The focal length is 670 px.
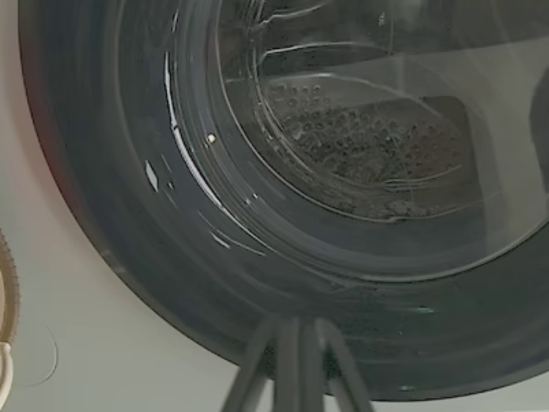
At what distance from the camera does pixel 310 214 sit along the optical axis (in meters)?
0.496

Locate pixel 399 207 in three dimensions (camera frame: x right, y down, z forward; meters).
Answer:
(0.090, 0.002, 0.486)

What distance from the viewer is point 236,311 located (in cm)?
45.2

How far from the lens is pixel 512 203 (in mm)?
454

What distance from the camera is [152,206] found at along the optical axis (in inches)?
17.35

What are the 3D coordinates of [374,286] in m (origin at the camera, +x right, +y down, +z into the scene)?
(0.069, 0.057, 0.464)

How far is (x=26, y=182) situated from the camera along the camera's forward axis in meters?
0.492

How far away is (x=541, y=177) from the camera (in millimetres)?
444

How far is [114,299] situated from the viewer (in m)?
0.533

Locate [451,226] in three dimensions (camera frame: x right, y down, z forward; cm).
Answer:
(12.4, 1.6, 47.1)

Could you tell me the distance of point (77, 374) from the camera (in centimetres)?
57.9

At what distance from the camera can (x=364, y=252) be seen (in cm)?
48.3
